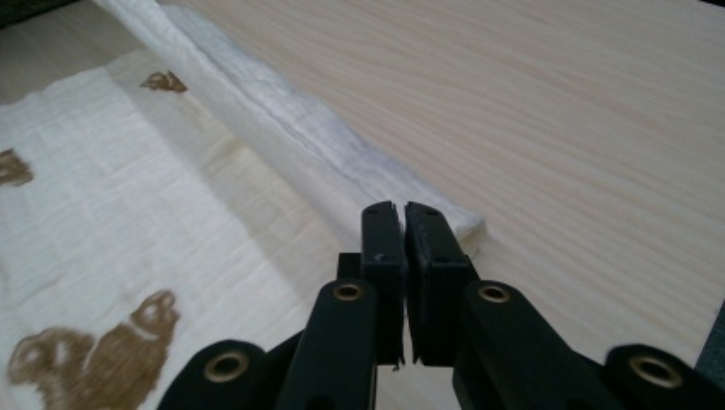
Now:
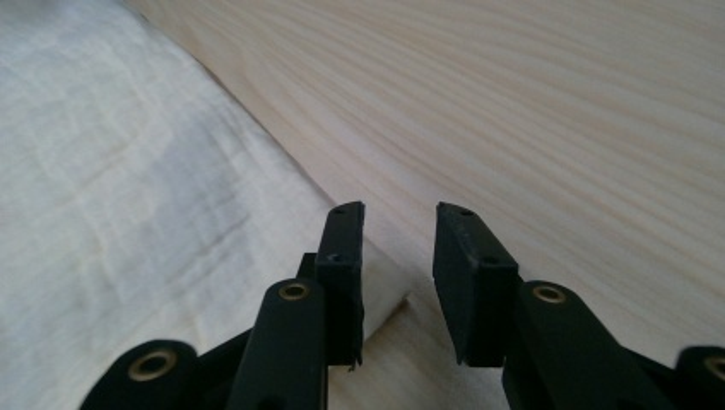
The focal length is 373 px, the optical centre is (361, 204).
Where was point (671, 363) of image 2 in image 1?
[602, 361]
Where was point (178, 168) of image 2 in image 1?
[234, 211]
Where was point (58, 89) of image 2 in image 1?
[132, 145]
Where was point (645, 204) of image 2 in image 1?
[588, 246]
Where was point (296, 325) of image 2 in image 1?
on the gripper
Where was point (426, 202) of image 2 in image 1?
hidden
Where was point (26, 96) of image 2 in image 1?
[107, 150]
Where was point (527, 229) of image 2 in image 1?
[503, 264]
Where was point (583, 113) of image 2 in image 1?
[545, 177]
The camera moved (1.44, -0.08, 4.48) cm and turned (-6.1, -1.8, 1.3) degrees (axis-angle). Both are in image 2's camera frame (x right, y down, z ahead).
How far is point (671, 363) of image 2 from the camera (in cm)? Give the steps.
Match in image 1: (602, 361)
Lens distortion: small
Without the rotation = (602, 361) rotated by (6.1, 1.8, -1.3) degrees = (613, 313)
Parallax in x = 613 - 671 = -58 px
Pixels from centre = 613 - 361 = 252 px
Depth = (focal length * move right - pixels from centre * move ahead) / parallax = (373 * 1.44 - 252 * 4.48) / (-58) = (537.12 - 1128.96) / (-58) = -591.84 / (-58) = 10.2 cm
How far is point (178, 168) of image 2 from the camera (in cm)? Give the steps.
Match in image 1: (234, 211)
Lens distortion: small
Without the rotation = (234, 211) rotated by (6.1, 1.8, -1.3) degrees = (246, 174)
Parallax in x = 246 - 178 = 68 px
Pixels from centre = 246 - 361 = -115 px
Depth = (focal length * move right - pixels from centre * move ahead) / parallax = (373 * 1.44 - (-115) * 4.48) / 68 = (537.12 - (-515.2)) / 68 = 1052.32 / 68 = 15.5 cm
